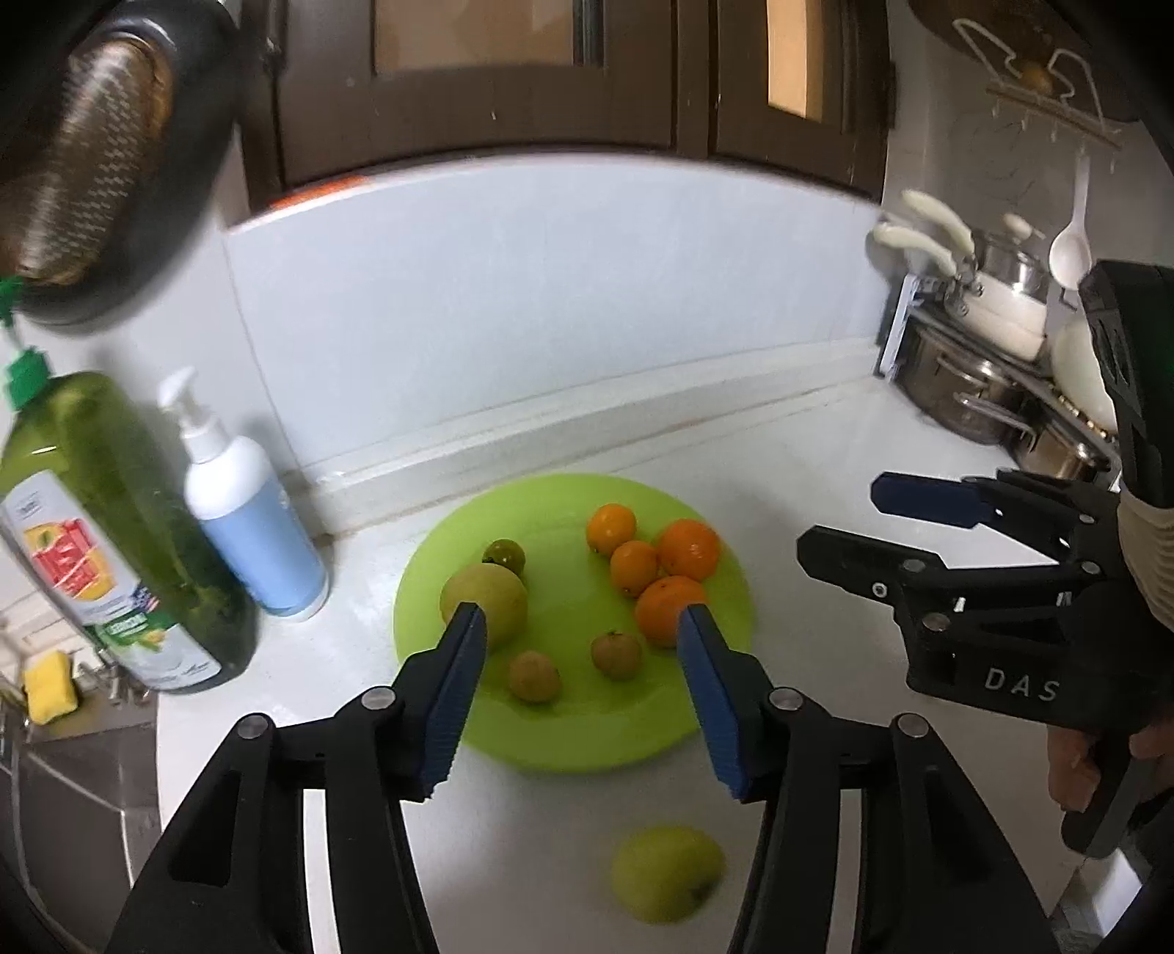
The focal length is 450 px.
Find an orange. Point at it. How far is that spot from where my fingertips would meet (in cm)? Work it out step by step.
Where the fingertips would meet: pixel (580, 615), depth ~ 13.1 cm
Orange: pixel (658, 607), depth ~ 24.1 cm
Ahead = object depth - fingertip depth = 24.1 - 13.1 = 11.0 cm
Right of the fingertips ~ 4.3 cm
Down from the fingertips ~ 2.6 cm
Total distance = sqrt(ahead**2 + right**2 + down**2) = sqrt(11.0**2 + 4.3**2 + 2.6**2) = 12.1 cm
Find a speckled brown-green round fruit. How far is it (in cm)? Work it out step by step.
Location: (617, 654)
Edge pixels: (591, 655), (642, 655)
Apparent size = 642 - 591 = 51 px
Real size ~ 2.8 cm
Depth = focal length * real size / apparent size = 450 * 2.8 / 51 = 24.7 cm
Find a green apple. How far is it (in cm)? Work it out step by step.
Location: (486, 584)
Edge pixels: (448, 580), (525, 623)
Apparent size = sqrt((525 - 448)**2 + (623 - 580)**2) = 88 px
Real size ~ 5.0 cm
Depth = focal length * real size / apparent size = 450 * 5.0 / 88 = 25.6 cm
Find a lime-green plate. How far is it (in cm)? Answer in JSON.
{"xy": [601, 723], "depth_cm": 21.7}
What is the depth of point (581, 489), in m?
0.344
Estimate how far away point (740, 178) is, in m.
0.303
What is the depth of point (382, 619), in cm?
27.7
